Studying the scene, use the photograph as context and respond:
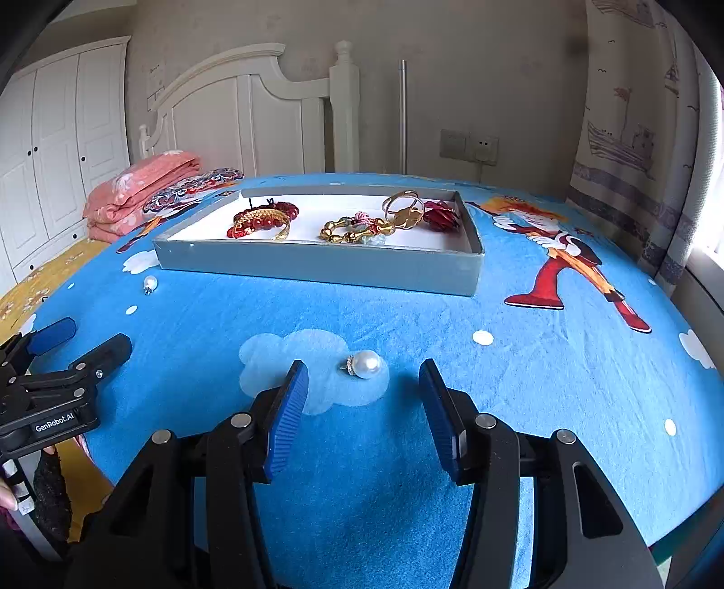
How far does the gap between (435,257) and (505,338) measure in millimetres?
66

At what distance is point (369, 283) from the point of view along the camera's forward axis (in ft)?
0.634

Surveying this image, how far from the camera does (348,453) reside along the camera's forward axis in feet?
0.329

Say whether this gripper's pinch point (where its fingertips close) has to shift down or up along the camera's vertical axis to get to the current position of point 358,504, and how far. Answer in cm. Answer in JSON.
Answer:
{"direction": "down", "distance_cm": 3.8}

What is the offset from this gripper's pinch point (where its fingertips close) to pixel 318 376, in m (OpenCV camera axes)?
(-0.023, 0.002, 0.004)

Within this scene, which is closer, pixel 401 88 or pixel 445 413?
pixel 445 413

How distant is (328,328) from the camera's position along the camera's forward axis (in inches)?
6.39

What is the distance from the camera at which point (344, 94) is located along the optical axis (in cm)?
69.0

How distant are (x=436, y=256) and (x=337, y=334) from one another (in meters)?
0.077

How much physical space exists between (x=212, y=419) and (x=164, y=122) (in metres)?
1.754

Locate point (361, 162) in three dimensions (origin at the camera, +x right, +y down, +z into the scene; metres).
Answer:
(-0.007, -0.463, 0.866)

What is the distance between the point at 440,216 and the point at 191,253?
23.3cm

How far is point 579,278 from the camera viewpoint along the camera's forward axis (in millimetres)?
205

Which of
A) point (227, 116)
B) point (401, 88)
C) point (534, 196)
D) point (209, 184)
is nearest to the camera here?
point (534, 196)

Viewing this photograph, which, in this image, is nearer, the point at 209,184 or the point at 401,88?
the point at 401,88

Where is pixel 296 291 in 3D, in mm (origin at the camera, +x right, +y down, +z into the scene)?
(-48, -6, 195)

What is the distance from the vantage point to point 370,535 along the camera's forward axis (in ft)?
0.234

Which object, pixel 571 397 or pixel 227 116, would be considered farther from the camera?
pixel 227 116

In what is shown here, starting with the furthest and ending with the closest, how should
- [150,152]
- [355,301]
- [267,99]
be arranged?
[150,152], [267,99], [355,301]

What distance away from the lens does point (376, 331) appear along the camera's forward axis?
15.9cm

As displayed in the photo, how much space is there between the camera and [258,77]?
2.460ft

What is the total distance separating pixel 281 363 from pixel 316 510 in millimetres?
80

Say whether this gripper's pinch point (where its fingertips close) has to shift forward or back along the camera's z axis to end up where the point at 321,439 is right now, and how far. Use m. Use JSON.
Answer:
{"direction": "back", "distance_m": 0.024}

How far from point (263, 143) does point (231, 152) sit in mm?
196

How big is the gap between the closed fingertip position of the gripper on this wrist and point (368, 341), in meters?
0.027

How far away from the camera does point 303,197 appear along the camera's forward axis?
33.5 cm

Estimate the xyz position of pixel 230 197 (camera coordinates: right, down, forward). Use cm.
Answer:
(-18.0, -13.7, 32.8)
